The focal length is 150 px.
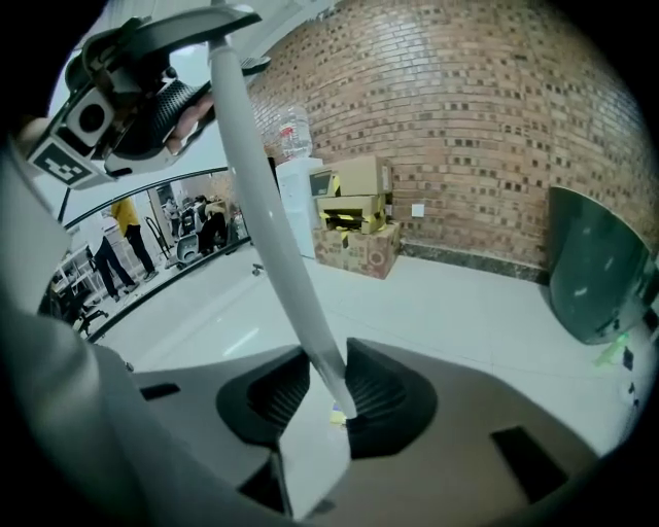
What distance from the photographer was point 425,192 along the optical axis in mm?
963

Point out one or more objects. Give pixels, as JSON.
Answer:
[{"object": "brick wall", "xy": [483, 125]}, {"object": "small yellow scrap", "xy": [337, 417]}]

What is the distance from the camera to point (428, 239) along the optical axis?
110.4cm

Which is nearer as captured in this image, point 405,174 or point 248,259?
point 405,174

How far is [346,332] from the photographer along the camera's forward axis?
0.718m

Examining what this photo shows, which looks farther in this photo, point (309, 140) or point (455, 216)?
point (309, 140)

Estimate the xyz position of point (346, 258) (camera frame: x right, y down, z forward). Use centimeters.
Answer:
(13.2, -2.4, 113.9)

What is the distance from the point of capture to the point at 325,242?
3.858 feet

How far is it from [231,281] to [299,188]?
3.191 feet

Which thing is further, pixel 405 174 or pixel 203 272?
pixel 203 272

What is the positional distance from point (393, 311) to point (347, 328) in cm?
27.6

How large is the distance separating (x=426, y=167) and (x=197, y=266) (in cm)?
152.6

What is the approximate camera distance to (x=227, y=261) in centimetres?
159.7

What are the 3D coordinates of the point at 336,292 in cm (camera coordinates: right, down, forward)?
(4.9, 19.9, 98.6)

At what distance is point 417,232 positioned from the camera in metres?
1.131

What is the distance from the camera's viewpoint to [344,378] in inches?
3.88

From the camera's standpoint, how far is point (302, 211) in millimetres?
1212

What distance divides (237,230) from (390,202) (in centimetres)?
192.7
